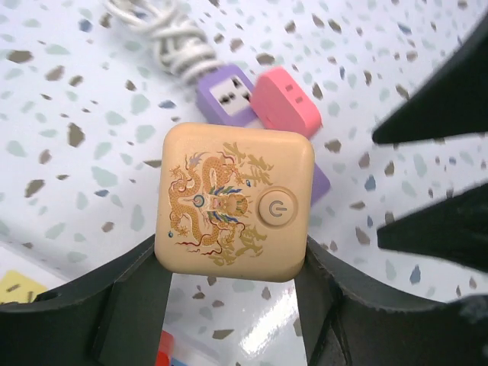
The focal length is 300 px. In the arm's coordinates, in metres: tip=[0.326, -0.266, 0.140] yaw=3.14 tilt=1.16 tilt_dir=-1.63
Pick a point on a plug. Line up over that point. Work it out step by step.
Plug: pixel (280, 103)
Going straight down, the gripper lands at: (232, 234)
Error right in the image ~ 0.042 m
Error up in the image ~ 0.113 m
Image right, in the arm's axes = (cos(yaw), sin(yaw)) = (cos(3.14), sin(3.14)) = (-1.000, 0.002)
Image up, in the arm's axes = (-sin(yaw), cos(yaw)) = (-0.002, -1.000)
Move = error right * image right + error up * image up = 0.042 * (-1.000, 0.002) + 0.113 * (-0.002, -1.000) = (-0.042, -0.113) m
Target = tip + move = (0.326, -0.266) + (-0.042, -0.113) = (0.284, -0.379) m
Distance to move = sqrt((-0.042)**2 + (-0.113)**2) = 0.121 m
Lined up before the move (within 0.02 m)? 0.121 >= 0.02, so no
